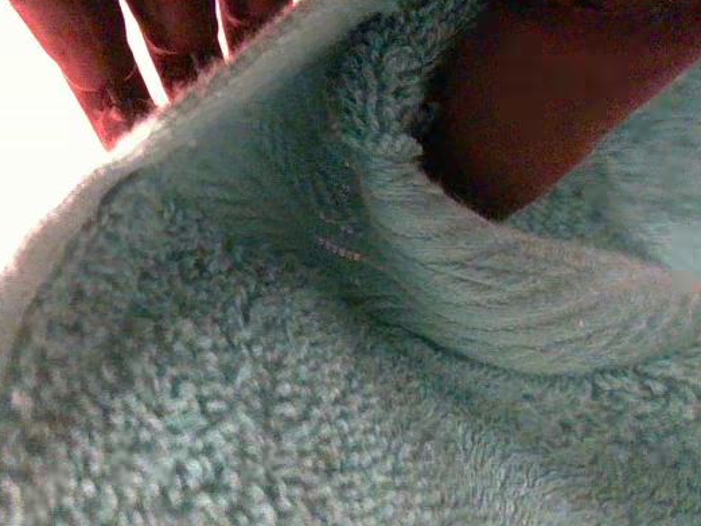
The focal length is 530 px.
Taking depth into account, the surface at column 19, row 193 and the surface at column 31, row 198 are 1.3 centimeters apart.
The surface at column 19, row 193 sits 57.8 centimeters from the camera.
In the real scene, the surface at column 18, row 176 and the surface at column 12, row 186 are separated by 1.2 centimeters, point to point.
